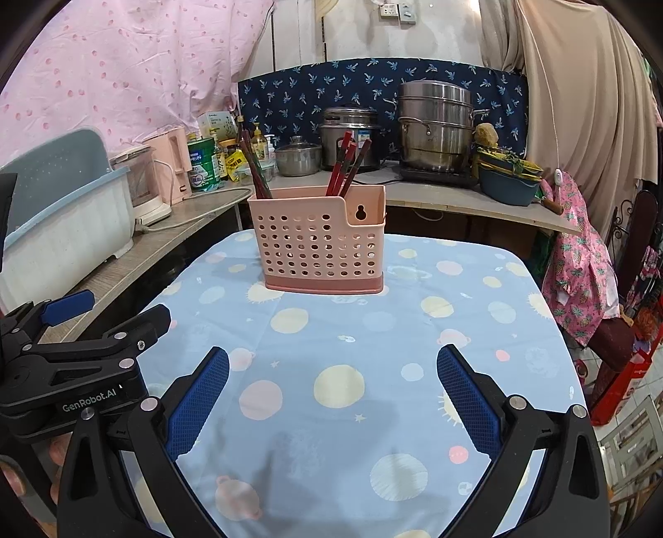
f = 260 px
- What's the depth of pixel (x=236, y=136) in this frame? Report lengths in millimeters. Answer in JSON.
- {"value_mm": 1136}
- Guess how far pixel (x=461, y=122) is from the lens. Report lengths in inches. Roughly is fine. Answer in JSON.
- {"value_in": 26}
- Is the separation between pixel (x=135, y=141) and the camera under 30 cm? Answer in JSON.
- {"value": false}
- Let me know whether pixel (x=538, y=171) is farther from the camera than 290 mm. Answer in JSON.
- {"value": true}
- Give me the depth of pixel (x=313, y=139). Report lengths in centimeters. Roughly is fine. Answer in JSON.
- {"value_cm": 118}
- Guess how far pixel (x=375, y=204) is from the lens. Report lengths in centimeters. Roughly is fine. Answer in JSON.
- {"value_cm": 37}
